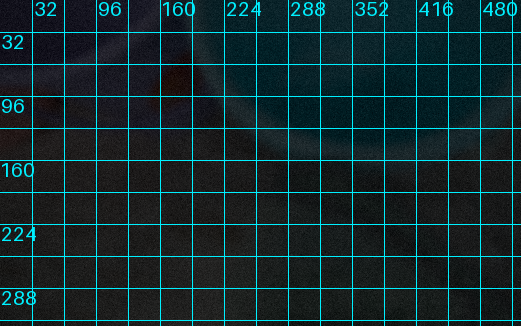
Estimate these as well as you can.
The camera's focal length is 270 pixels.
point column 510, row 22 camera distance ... 143mm.
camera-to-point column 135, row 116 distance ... 279mm.
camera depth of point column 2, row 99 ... 211mm.
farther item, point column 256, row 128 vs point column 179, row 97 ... Point column 179, row 97.
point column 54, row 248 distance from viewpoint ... 350mm.
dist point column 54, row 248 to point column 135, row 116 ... 198mm.
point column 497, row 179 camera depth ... 279mm.
